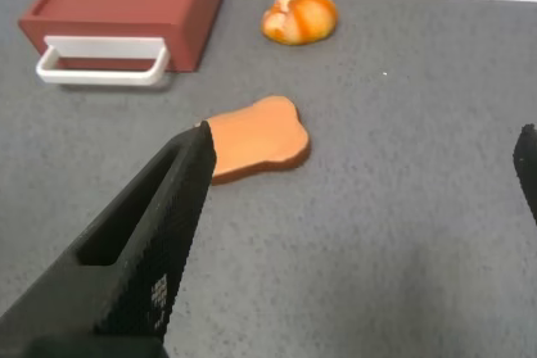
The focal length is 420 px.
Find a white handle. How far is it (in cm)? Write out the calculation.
Position in the image: (66, 45)
Endpoints: (40, 59), (167, 62)
Apparent size = sqrt((167 - 40)**2 + (62 - 59)**2) = 127 px
True size ~ 15.7 cm
Distance from the camera = focal length * true size / apparent size = 420 * 15.7 / 127 = 51.9 cm
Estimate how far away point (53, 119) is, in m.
0.503
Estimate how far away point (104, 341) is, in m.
0.063
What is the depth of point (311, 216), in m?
0.426
